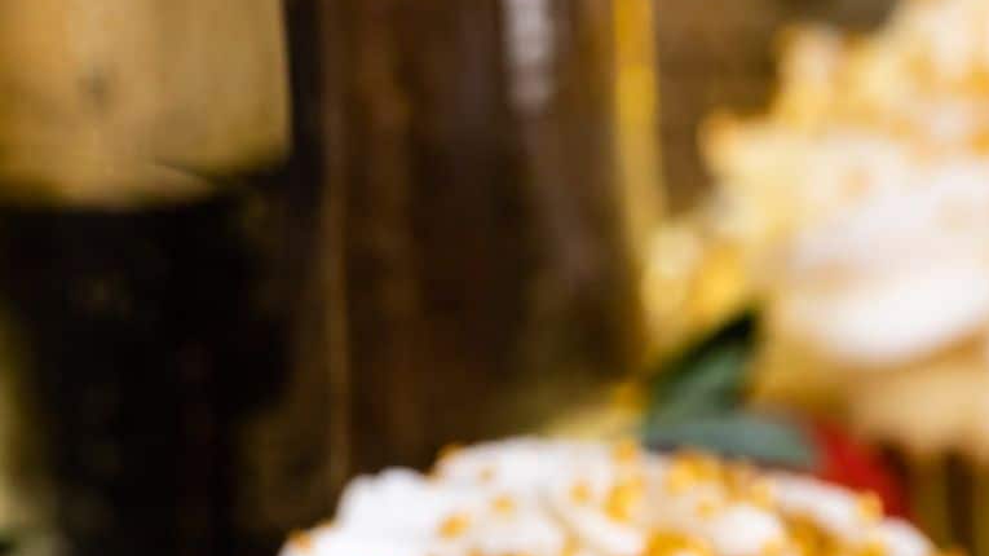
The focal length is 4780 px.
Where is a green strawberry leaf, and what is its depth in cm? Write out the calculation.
Location: (737, 437)
Endpoints: (644, 427), (812, 448)
Size in the image = sqrt((812 - 644)^2 + (448 - 427)^2) = 169 px
Real size: about 1.7 cm
Distance = focal length * real size / size in the image = 4780 * 1.7 / 169 = 48.1 cm
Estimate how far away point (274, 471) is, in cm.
48.5
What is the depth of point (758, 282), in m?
0.534
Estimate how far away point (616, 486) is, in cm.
44.0
